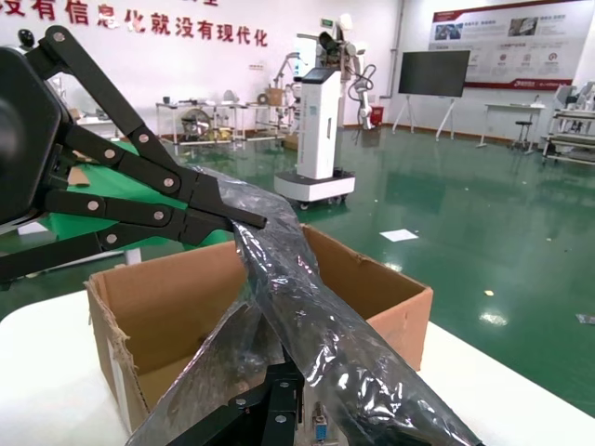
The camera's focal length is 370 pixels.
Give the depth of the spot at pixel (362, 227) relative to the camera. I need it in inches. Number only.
112.5
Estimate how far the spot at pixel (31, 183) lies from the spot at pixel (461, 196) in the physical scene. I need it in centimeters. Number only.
395.9
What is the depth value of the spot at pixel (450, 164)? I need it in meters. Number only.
4.961
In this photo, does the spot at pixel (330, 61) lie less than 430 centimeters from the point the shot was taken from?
Yes
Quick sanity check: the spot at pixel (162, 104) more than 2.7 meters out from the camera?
Yes
